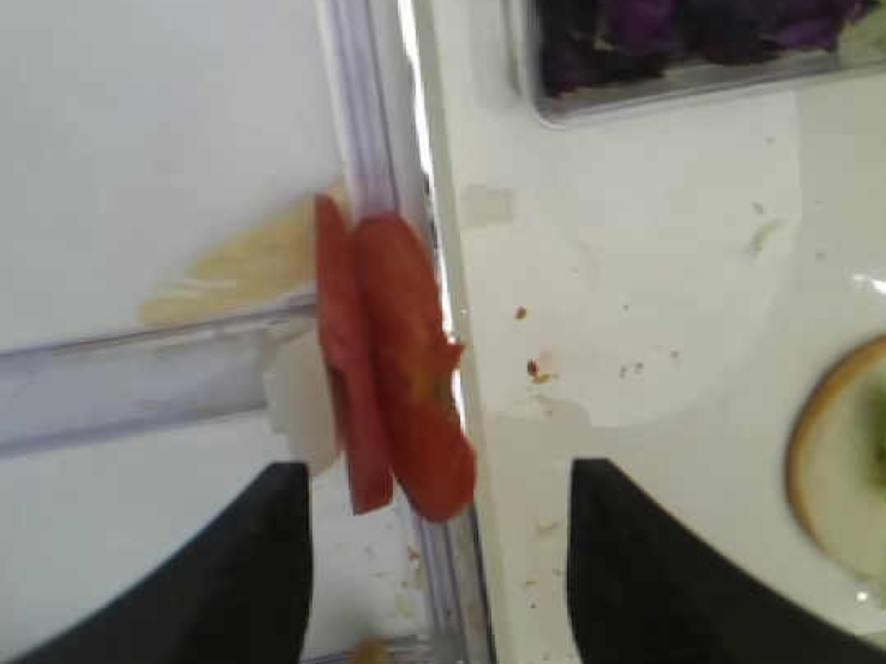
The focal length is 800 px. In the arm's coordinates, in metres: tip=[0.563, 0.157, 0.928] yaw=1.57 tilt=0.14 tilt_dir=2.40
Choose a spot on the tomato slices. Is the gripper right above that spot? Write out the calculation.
Tomato slices: pixel (393, 368)
Going straight down, the gripper lands at: (400, 340)
Error right in the picture ≈ -0.002 m
Error up in the picture ≈ -0.009 m
Picture right, in the arm's axes = (cos(yaw), sin(yaw)) = (cos(1.57), sin(1.57)) = (0.001, 1.000)
Picture up, in the arm's axes = (-sin(yaw), cos(yaw)) = (-1.000, 0.001)
Move = error right · picture right + error up · picture up = -0.002 · (0.001, 1.000) + (-0.009) · (-1.000, 0.001) = (0.009, -0.002) m
Target = tip + move = (0.563, 0.157) + (0.009, -0.002) = (0.572, 0.155) m
Distance to move = √(0.009² + (-0.002)²) = 0.009 m
Lined up (within 0.02 m)? 0.009 < 0.02, so yes
